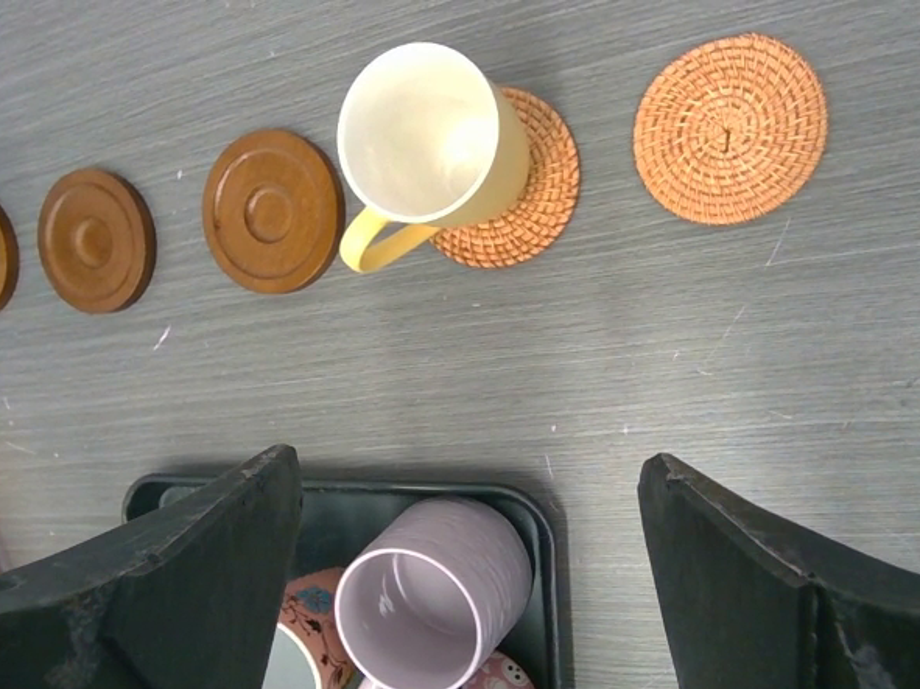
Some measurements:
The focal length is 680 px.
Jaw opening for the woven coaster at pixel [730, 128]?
approx. 10.0 cm
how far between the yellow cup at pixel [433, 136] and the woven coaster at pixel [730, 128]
approx. 16.2 cm
